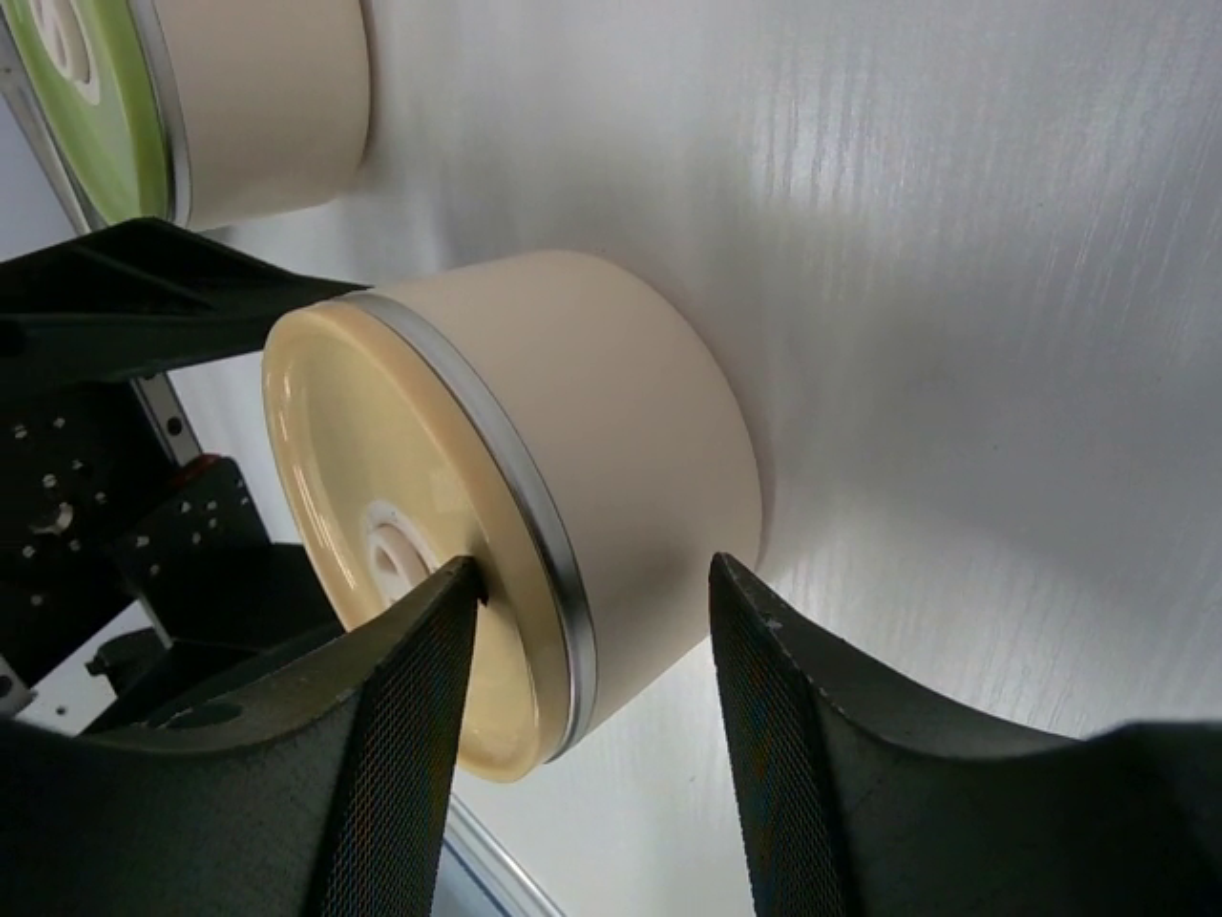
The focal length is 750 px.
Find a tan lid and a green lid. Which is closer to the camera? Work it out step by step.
Tan lid: at (396, 488), depth ~ 15.6 cm
Green lid: at (83, 56), depth ~ 21.5 cm
Comparison: 15.6 < 21.5
Closer: tan lid
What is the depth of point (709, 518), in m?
0.155
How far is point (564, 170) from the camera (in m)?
0.185
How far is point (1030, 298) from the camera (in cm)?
11.8
